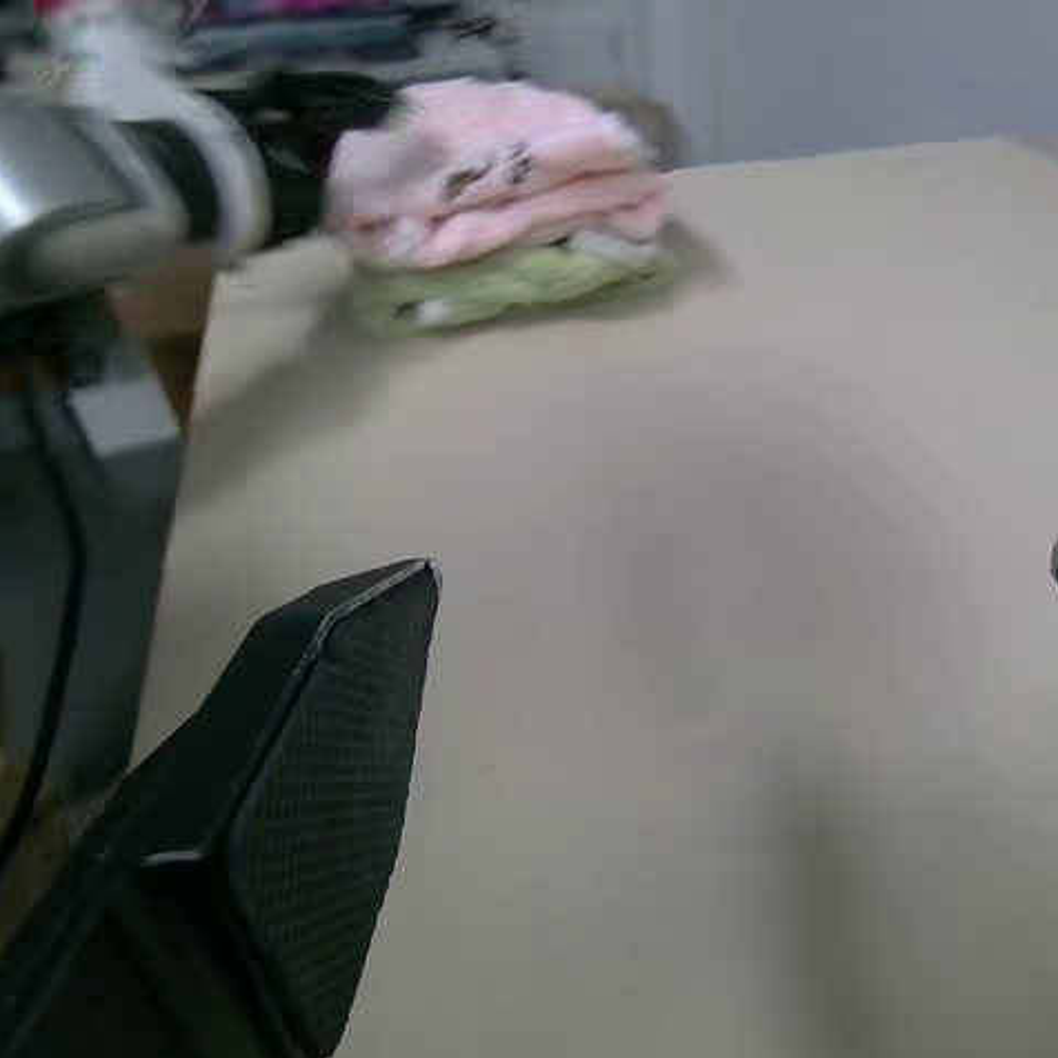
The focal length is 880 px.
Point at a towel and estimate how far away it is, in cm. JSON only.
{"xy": [592, 267], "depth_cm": 44.6}
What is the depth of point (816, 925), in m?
0.182
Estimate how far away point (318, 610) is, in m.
0.076
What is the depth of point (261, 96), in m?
0.377
